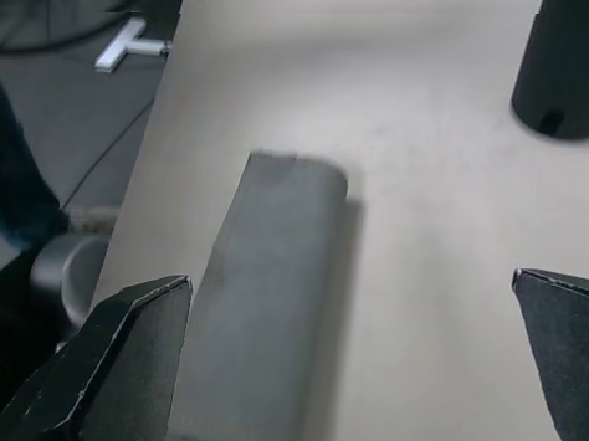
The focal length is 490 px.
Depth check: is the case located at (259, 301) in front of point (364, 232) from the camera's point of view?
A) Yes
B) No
A

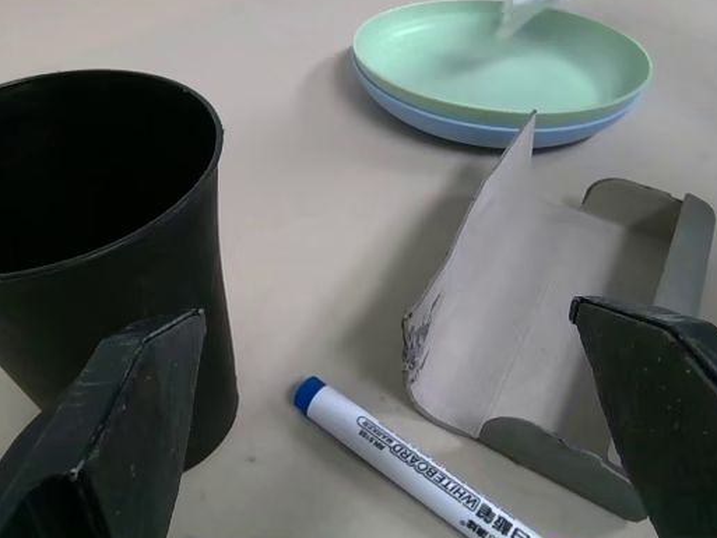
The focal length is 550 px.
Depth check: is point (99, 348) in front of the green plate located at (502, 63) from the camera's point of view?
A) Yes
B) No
A

